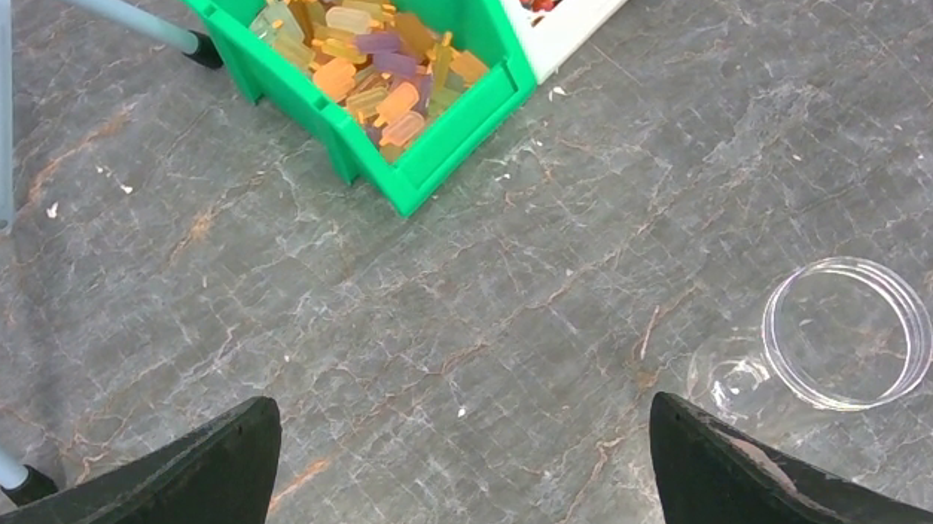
Is the green bin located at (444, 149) left or right of the gripper, and by how much?
Left 0.011 meters

Is the green bin beyond where the jaws end up after a 0.5 meters advance along their pointing direction? (Y/N)
N

